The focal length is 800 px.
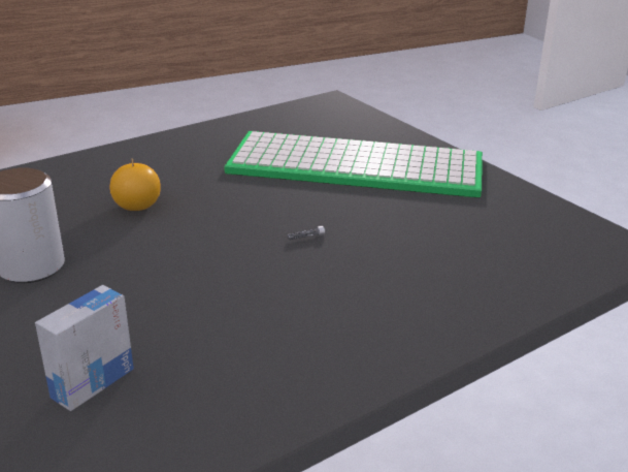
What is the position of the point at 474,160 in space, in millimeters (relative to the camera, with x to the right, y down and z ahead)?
(231, -108, 1142)

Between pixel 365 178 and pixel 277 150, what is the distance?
149mm

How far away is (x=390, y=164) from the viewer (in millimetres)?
1129

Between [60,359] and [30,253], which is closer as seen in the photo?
[60,359]

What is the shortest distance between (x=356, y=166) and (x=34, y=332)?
0.501 metres

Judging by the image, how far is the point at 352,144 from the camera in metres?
1.188

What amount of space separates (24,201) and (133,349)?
0.200 m

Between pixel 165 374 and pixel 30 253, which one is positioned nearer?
pixel 165 374

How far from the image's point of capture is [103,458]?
26.10 inches

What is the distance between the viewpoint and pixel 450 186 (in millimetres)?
1077

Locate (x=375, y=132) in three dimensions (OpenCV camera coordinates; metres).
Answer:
(0.099, -0.164, 1.271)

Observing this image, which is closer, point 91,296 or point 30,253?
point 91,296

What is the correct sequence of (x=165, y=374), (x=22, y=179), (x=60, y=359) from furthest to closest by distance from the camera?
(x=22, y=179) → (x=165, y=374) → (x=60, y=359)

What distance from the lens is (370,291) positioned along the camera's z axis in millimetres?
880

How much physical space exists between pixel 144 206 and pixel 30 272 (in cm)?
18.7

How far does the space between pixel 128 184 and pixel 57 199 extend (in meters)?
0.126

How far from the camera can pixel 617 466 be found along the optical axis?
1540 millimetres

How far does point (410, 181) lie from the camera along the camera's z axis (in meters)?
1.088

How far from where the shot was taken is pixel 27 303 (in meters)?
0.854

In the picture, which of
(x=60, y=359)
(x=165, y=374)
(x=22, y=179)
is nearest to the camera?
(x=60, y=359)

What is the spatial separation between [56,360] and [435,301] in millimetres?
398

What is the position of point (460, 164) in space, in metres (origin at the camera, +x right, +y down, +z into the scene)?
(0.208, -0.101, 1.129)

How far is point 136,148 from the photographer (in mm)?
1209
